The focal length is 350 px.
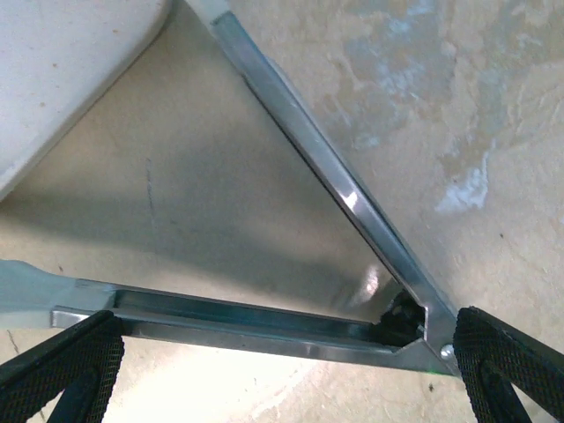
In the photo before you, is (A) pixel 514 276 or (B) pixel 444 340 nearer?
(B) pixel 444 340

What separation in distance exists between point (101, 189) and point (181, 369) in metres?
0.075

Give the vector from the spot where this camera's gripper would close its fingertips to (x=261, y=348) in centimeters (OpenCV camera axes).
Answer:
(-0.8, 1.3, 1.7)

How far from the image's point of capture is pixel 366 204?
116 mm

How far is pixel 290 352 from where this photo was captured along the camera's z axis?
4.49 inches

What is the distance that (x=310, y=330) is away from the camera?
120mm

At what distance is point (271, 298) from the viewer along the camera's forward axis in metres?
0.133

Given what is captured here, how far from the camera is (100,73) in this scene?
0.395ft

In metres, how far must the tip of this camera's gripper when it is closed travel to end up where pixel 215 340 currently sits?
0.029

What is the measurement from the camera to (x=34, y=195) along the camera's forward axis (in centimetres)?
12.3

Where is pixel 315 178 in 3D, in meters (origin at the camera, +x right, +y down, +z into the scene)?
(0.013, -0.012, 0.129)

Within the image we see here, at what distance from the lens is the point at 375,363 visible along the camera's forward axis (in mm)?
119

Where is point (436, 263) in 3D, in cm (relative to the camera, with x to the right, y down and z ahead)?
(6.1, 2.1, 13.5)

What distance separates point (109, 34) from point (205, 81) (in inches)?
1.44

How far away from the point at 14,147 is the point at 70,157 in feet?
0.064

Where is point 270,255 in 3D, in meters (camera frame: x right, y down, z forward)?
(-0.004, 0.017, 0.131)

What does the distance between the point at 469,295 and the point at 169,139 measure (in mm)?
131

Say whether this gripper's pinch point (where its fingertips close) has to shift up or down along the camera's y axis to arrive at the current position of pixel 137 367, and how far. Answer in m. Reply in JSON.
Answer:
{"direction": "down", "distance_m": 0.028}

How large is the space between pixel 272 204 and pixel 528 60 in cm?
11.1

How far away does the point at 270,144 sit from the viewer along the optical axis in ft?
0.416

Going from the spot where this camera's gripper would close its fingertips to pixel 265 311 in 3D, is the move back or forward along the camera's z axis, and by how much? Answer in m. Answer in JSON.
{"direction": "forward", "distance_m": 0.026}

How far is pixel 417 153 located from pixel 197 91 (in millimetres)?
84

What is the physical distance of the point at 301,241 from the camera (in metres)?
0.131
